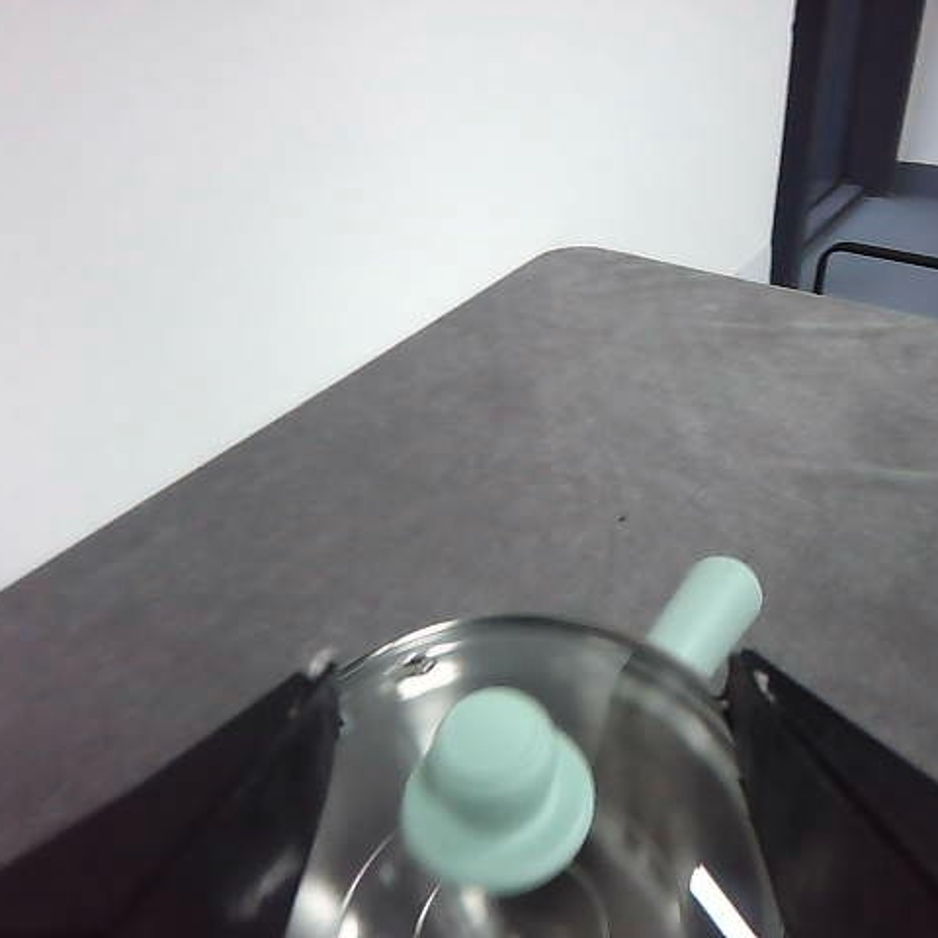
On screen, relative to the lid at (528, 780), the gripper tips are higher.
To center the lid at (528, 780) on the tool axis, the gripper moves 0.2 cm left and 7.9 cm down.
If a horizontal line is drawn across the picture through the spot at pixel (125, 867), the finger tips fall above it.
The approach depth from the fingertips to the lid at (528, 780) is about 7.5 cm.
